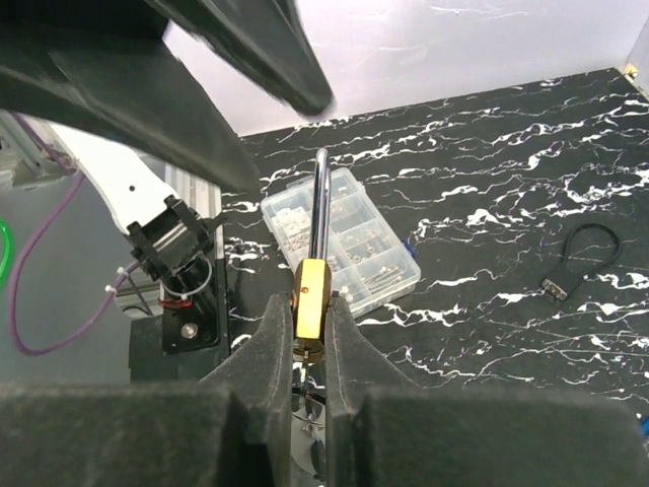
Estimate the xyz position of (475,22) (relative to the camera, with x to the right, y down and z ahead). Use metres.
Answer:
(0.236, -0.346, 0.693)

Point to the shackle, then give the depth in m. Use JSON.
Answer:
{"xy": [320, 203], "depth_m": 0.151}

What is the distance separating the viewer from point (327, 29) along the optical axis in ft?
2.196

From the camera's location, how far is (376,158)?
689 millimetres

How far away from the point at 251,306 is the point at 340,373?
48.8 cm

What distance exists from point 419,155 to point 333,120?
6.49 inches

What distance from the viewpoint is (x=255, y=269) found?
0.589 m

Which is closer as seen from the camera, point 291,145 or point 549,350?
point 549,350

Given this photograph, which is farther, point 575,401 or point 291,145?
point 291,145

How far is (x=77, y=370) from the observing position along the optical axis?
1.717ft

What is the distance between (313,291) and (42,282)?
2.018 ft

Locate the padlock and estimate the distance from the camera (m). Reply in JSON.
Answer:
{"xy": [311, 296], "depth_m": 0.129}

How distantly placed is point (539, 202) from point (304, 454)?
1.487ft

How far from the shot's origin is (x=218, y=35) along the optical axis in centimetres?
11.2

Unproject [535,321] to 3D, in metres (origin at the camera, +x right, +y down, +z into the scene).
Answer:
(0.248, 0.091, 0.516)

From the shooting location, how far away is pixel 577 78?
2.500 ft

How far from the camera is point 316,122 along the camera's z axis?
0.749 meters

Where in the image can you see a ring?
(305, 398)

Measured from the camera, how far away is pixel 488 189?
0.635 m

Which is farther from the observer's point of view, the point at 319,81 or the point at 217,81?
the point at 217,81
